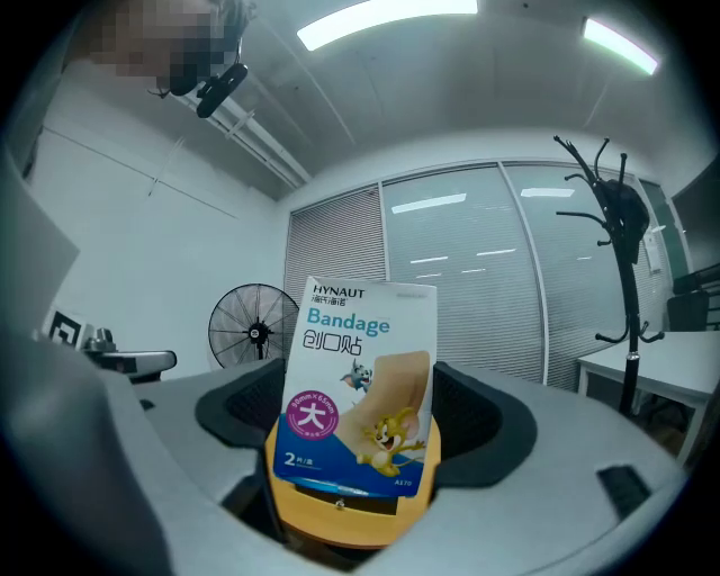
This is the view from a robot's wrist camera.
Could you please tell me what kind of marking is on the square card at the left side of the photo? It has a black-and-white square pattern that looks like a printed marker.
Does point (x=335, y=237) appear closer to the camera than the bandage box near (x=358, y=388) in this picture? no
Which has the larger depth value, point (x=479, y=330) or point (x=205, y=270)? Use a full sentence. Between point (x=479, y=330) and point (x=205, y=270), the object deeper in the scene is point (x=205, y=270).
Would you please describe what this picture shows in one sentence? A wide fisheye view shows a gripper with black and yellow parts in front of an upright package with cartoon characters, in an office-like room with glass partitions and ceiling lights.
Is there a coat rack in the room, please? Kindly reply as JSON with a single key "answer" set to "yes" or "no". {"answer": "yes"}
